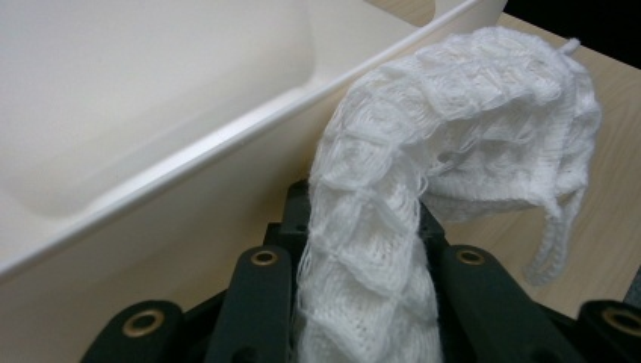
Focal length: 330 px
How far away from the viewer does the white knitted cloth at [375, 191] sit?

73 mm

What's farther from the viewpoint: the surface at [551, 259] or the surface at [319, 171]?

the surface at [551, 259]

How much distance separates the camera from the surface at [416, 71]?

88 mm

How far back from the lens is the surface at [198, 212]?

89 mm

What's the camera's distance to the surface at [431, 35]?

129 mm

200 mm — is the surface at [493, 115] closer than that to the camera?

yes

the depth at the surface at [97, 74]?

232 mm

